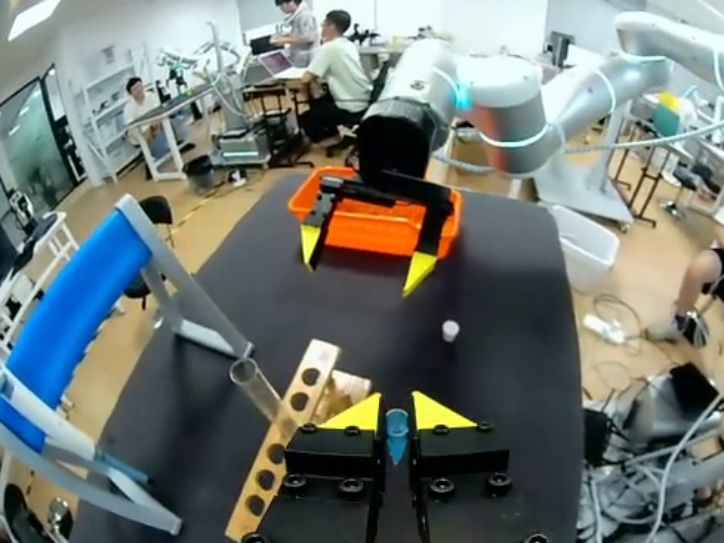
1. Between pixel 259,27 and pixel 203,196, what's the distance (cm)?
approximately 443.3 centimeters
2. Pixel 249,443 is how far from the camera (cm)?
approximately 34.4 centimeters
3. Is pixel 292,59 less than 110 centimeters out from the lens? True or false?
false
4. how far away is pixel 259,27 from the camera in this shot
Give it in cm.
approximately 433.6 centimeters
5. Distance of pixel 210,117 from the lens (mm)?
approximately 4131 millimeters
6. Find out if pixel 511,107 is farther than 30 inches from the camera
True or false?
false
